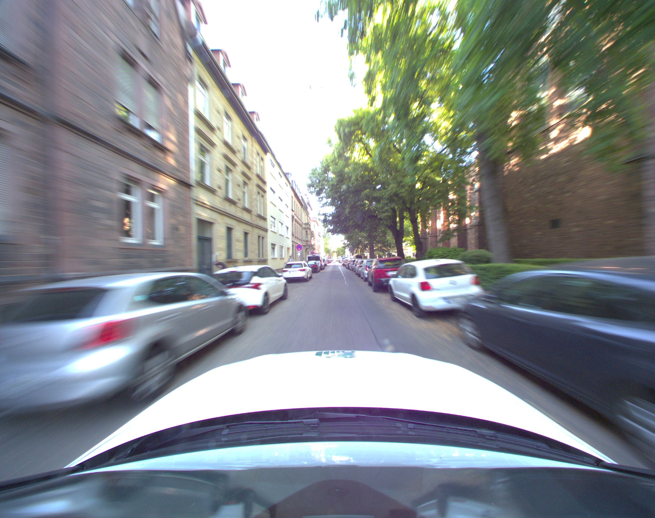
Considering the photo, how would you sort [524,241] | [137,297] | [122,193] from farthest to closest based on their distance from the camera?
[524,241]
[122,193]
[137,297]

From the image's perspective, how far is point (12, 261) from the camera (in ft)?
15.8

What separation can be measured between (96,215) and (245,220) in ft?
35.7

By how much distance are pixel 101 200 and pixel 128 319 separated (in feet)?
19.3

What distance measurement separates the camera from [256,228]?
19552mm

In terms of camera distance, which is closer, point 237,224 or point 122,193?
point 122,193

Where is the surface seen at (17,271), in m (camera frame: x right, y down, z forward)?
(-6.33, 0.27, 4.93)

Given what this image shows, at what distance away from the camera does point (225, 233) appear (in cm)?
1415

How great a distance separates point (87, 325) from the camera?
7.98 ft

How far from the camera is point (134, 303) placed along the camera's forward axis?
281 centimetres

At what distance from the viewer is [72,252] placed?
225 inches

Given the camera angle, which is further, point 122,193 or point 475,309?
point 122,193

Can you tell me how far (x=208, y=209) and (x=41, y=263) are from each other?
7.50 meters

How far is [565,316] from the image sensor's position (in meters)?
2.40

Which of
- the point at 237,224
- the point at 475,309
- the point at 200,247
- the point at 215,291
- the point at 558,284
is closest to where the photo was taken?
the point at 558,284

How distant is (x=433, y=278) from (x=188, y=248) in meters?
9.57

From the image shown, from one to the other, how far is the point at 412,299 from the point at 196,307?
17.3ft

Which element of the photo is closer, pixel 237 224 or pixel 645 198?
pixel 645 198

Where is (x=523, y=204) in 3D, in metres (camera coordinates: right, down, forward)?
(13.43, -3.68, 17.15)

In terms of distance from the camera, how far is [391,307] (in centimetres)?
768

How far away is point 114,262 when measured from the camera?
6.79m

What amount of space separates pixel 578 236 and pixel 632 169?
4420 mm

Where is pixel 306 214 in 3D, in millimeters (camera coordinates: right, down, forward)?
(-5706, -9461, 54367)
